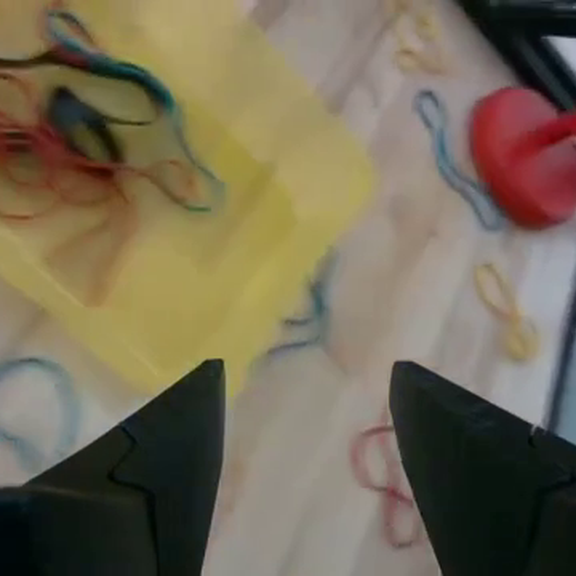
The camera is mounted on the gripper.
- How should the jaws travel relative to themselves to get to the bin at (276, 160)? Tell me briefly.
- 0.002 m left, 0.019 m up and 0.271 m forward, gripper frame.
